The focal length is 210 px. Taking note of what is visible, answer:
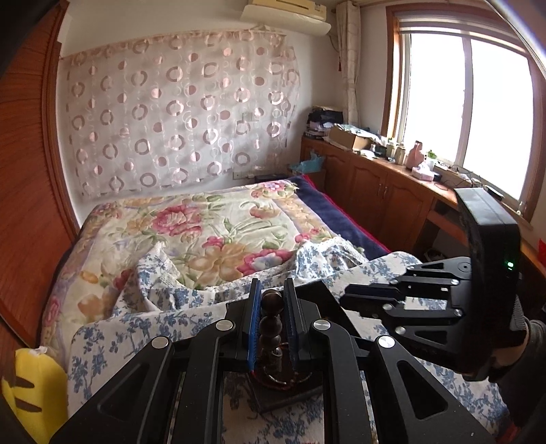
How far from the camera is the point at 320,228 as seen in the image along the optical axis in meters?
1.01

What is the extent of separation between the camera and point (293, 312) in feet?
0.28

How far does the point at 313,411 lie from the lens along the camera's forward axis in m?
0.17

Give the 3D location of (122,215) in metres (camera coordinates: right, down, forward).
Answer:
(-0.843, -0.094, 0.956)

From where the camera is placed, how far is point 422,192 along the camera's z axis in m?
1.05

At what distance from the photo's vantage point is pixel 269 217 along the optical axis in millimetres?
1072

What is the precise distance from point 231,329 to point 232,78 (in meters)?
2.03

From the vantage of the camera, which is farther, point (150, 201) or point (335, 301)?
point (150, 201)

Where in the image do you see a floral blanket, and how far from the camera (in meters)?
(212, 232), 0.927 meters

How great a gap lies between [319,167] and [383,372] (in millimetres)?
1939

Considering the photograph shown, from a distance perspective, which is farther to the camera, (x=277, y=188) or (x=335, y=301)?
(x=277, y=188)

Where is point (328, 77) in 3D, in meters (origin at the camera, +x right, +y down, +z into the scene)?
(0.605, -1.691, 1.776)

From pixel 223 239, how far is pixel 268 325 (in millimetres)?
793

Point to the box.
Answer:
(290,396)

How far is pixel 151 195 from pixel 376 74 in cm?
246.4

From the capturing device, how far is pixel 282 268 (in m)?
0.73

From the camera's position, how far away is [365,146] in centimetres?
155.9

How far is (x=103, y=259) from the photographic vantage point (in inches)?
25.88

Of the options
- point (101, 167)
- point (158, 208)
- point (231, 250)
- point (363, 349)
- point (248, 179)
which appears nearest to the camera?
point (363, 349)

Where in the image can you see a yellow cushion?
(34, 383)
